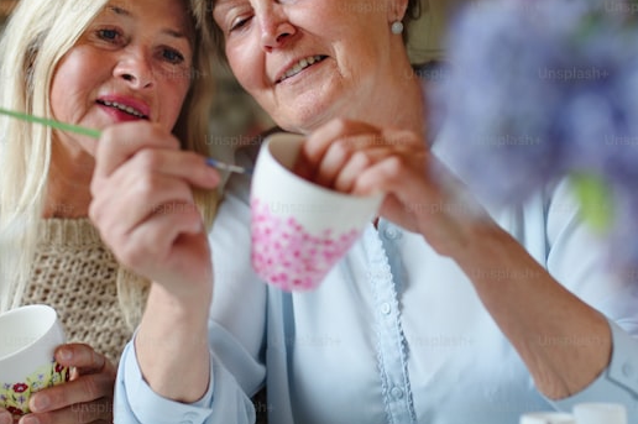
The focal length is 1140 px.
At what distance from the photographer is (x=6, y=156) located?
5.70ft

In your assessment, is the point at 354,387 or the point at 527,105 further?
the point at 354,387

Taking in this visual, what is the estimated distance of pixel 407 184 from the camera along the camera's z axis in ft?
3.13

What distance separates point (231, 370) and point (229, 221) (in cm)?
22

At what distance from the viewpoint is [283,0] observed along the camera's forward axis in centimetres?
161

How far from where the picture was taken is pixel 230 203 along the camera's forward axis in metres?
1.66

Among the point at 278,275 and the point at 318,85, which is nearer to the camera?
the point at 278,275

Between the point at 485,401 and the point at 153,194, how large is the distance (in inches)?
22.6

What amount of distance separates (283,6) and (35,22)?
1.31 ft

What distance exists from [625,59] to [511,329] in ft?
2.10

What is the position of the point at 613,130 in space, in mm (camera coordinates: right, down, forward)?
(143, -40, 552)

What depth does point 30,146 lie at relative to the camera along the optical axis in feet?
5.69

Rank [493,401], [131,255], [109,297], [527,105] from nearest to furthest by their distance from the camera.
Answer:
[527,105] < [131,255] < [493,401] < [109,297]

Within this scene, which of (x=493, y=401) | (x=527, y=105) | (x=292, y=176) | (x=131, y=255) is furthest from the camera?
(x=493, y=401)

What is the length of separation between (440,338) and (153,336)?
407 millimetres

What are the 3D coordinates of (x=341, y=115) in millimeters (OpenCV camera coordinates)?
(32, -137, 1612)

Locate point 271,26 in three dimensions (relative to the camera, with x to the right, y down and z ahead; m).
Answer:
(-0.07, -0.26, 1.59)

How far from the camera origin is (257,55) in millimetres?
1615

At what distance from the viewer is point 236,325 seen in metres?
1.51

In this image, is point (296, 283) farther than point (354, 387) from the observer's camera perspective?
No

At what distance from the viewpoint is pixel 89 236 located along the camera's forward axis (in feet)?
5.68

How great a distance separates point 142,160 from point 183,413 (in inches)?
12.3

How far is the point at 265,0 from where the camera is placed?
1.61 meters
